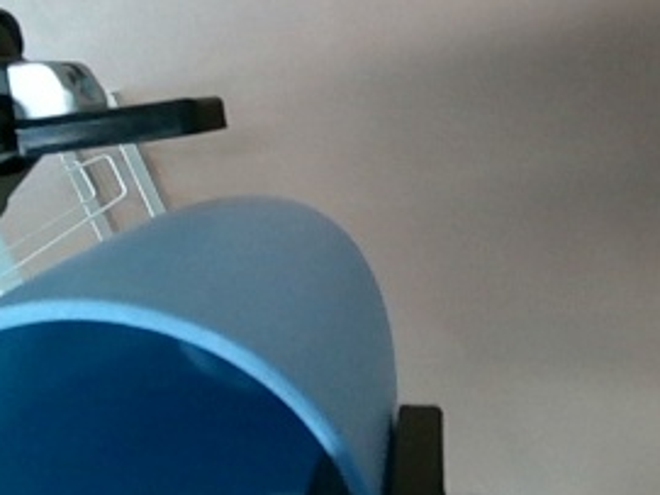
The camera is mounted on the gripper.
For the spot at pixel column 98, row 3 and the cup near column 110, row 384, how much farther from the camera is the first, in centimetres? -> 58.5 cm
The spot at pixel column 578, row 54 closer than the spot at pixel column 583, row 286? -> Yes
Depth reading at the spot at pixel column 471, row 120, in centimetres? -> 55.8 cm
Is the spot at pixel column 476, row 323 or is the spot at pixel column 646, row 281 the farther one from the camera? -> The spot at pixel column 476, row 323
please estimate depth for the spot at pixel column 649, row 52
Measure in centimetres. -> 44.7 cm
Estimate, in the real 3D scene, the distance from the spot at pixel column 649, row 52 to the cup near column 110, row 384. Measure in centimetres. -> 33.2 cm
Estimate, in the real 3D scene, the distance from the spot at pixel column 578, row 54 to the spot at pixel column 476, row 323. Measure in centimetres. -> 23.2 cm
